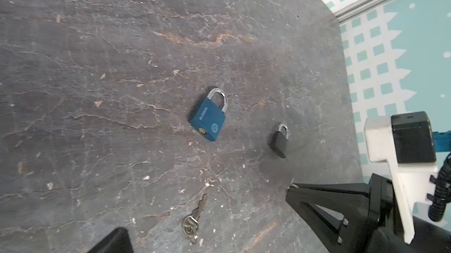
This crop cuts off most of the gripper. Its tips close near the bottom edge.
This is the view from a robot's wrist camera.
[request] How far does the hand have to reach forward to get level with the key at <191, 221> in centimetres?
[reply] 11.2
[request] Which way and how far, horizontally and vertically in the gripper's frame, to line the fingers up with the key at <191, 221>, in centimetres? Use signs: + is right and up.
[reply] (-5.8, -12.4)
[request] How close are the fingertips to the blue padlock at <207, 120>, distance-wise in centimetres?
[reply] 19.3
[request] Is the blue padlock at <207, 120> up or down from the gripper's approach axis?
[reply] down
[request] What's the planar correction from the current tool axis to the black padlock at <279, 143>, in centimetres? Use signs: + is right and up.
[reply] (5.2, -13.3)
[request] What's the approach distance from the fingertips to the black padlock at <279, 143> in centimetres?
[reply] 25.3
